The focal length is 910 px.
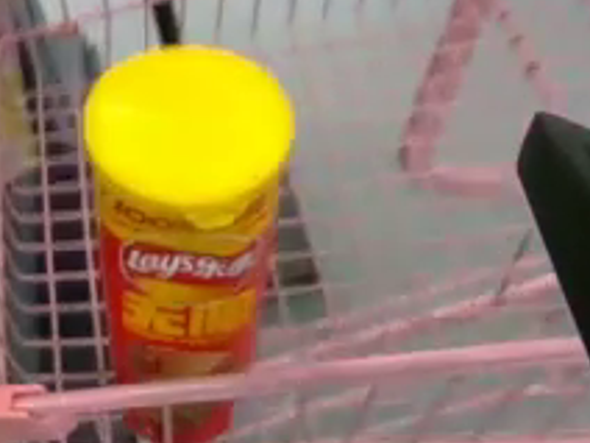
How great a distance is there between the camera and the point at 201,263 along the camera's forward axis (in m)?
0.327

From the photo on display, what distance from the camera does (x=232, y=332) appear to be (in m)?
0.378

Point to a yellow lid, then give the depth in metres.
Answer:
(190, 123), 0.304 metres

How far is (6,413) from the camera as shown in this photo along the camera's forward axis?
337mm

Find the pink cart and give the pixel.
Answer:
(519, 34)

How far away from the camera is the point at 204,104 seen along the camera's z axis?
30.9cm

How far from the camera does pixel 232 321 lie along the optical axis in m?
0.369

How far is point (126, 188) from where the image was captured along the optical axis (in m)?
0.292

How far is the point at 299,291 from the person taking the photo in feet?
3.913
